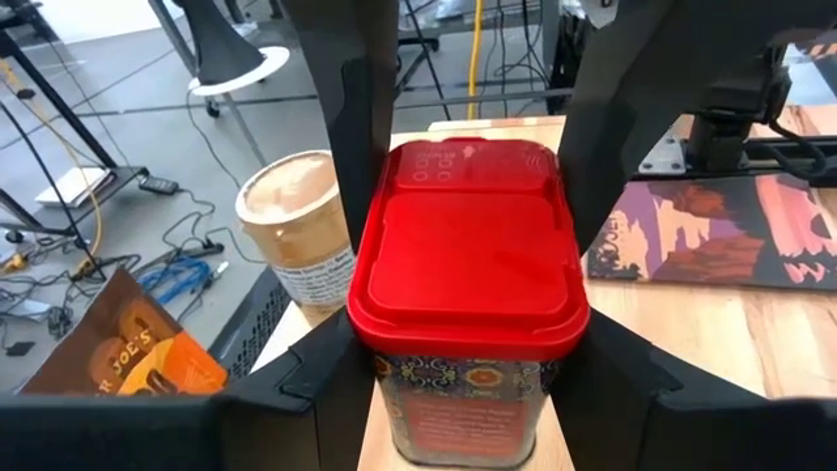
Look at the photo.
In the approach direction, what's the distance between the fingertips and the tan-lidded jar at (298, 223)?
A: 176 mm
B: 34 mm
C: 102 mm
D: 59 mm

A: 176 mm

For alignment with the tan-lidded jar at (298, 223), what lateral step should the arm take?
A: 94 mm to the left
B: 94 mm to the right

A: 94 mm to the left

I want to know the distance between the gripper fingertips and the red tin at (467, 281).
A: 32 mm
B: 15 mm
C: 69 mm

A: 32 mm

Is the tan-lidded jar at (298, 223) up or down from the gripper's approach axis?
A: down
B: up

A: down

